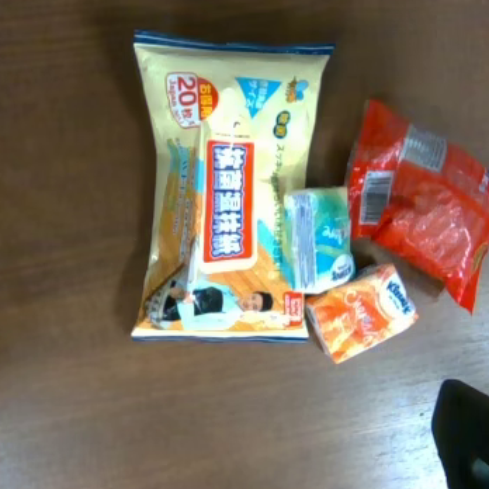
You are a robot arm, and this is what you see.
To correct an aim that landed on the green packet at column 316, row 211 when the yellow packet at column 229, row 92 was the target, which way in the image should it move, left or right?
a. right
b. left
b
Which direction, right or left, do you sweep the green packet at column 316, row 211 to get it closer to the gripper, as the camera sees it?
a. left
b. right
a
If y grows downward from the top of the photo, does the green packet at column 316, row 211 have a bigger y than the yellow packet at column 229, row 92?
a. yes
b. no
a
